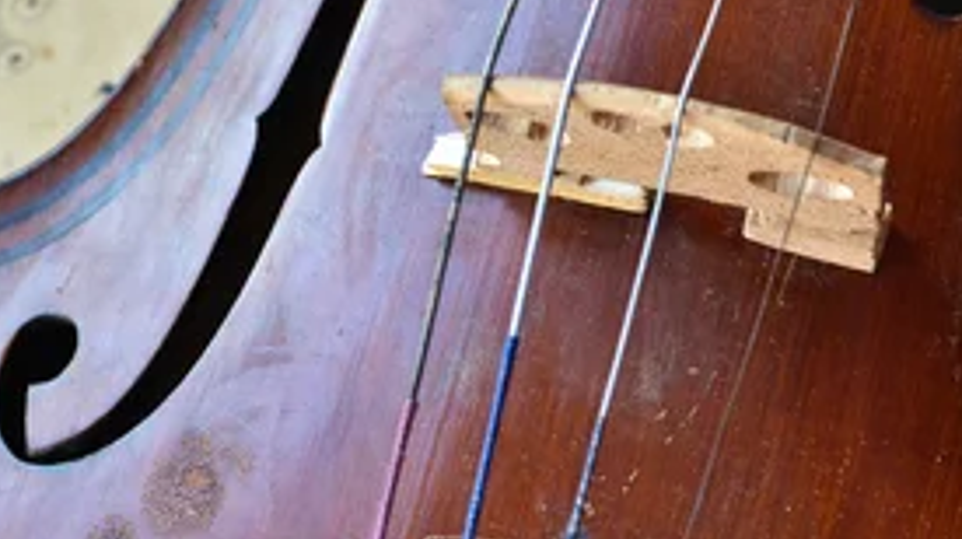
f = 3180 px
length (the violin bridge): 3.9 cm
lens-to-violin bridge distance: 27.9 cm
